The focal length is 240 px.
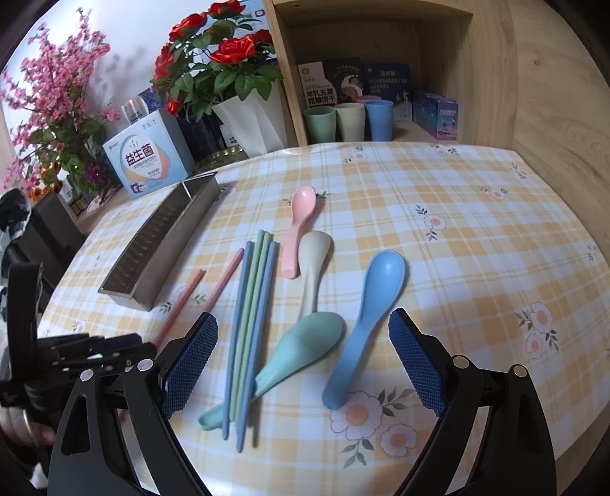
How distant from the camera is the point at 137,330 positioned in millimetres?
232

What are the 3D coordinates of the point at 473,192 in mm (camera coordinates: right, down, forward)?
(271, -96, 289)

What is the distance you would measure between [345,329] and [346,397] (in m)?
0.060

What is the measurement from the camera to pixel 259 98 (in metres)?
0.389

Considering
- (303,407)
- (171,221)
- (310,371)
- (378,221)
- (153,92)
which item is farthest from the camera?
(153,92)

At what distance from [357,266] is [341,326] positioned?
2.89 inches

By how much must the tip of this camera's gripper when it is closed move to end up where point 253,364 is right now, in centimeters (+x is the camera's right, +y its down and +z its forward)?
(-4.0, 5.4, 4.6)

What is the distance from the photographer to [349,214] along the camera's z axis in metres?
0.303

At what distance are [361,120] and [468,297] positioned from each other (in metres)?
0.445

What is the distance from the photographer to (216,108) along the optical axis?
409 mm

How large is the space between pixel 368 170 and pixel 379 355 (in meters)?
0.312

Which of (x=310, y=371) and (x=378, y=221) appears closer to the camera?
(x=310, y=371)

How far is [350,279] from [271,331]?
0.303ft

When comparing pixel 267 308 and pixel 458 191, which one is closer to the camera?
pixel 267 308

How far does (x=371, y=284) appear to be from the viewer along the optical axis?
204 mm

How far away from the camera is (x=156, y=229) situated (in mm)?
358

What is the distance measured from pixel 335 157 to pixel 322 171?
2.11 inches

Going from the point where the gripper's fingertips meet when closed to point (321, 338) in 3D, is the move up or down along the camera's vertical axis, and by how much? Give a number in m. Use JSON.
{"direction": "down", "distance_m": 0.030}

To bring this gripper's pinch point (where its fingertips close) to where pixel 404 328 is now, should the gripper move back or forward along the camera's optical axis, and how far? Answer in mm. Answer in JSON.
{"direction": "back", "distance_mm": 34}

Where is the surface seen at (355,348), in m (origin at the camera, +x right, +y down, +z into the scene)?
(0.041, 0.071, 0.163)

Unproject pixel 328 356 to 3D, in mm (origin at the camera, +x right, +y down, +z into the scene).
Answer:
(22, 84, 180)

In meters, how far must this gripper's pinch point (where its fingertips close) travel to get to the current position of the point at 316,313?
0.073

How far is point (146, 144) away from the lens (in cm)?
52.5

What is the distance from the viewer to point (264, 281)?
24.0cm

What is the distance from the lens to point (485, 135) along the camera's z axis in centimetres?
37.3

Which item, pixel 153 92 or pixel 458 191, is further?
pixel 153 92

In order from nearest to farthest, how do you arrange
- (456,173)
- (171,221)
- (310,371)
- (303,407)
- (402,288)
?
(303,407) < (310,371) < (402,288) < (456,173) < (171,221)
